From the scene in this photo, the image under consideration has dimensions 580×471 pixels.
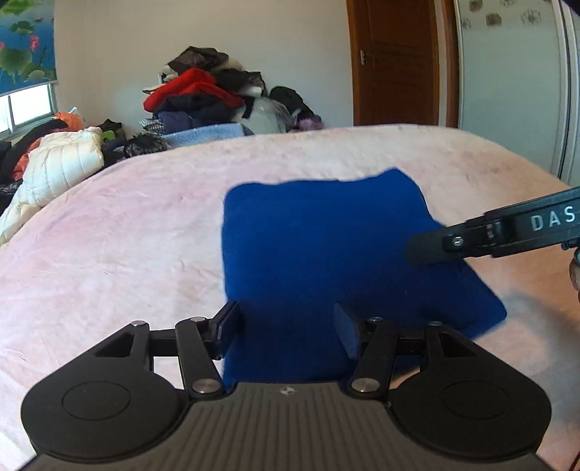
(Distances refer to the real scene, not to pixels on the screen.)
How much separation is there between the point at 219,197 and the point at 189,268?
0.531ft

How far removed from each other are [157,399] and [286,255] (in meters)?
0.18

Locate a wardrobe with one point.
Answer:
[514, 79]

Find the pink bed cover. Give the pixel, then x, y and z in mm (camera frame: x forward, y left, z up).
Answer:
(108, 232), at (327, 254, 10)

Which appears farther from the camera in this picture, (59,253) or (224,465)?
(59,253)

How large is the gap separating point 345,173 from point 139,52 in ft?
8.25

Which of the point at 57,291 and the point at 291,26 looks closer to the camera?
the point at 57,291

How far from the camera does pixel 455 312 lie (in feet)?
0.54

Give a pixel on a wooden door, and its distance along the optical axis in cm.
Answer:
[394,61], 177.9 cm

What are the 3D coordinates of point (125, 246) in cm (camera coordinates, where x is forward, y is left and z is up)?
(29.1, 19.7, -1.0)

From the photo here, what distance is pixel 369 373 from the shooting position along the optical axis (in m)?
0.06

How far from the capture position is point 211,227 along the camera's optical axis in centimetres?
31.2

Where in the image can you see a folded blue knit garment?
(326, 246)

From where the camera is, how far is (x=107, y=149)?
712mm

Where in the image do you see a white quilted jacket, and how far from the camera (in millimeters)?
(61, 163), 527 millimeters

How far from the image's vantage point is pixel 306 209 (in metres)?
0.27

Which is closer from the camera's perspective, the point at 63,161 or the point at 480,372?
the point at 480,372

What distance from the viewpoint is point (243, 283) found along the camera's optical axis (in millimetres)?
210

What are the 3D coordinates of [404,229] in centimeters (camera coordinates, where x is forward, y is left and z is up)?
(23.7, -11.0, 0.9)

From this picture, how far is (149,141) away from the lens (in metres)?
0.72

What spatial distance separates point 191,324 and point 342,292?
12.1 centimetres

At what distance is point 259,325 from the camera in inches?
6.84
